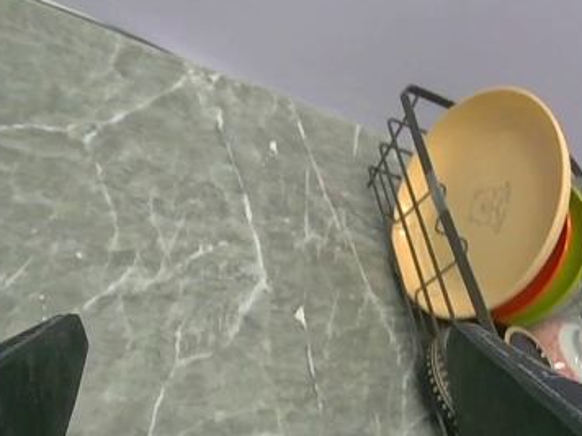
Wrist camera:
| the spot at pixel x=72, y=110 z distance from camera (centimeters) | 52.9 |
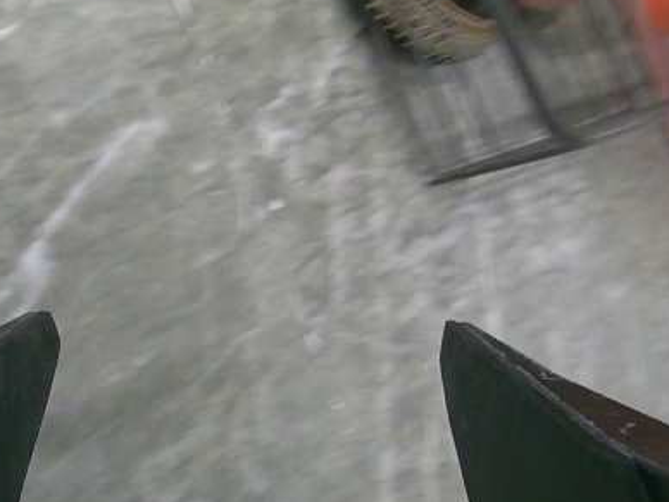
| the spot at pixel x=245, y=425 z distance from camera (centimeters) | 30.7 |
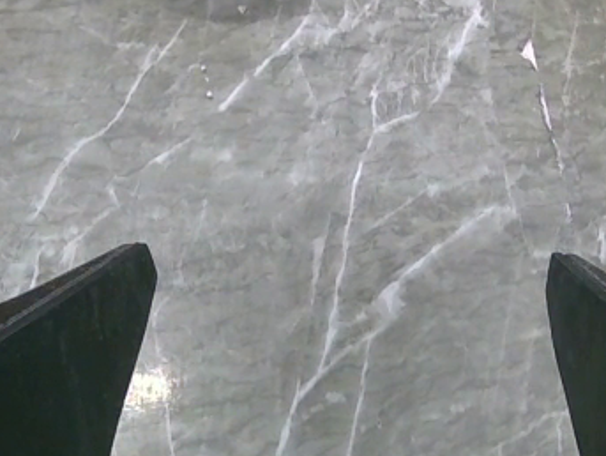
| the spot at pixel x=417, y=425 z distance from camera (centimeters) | 32.5 |
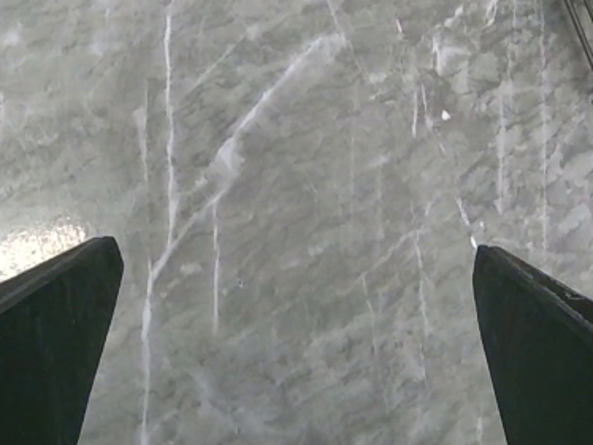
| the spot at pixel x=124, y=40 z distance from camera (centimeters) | 29.0 |
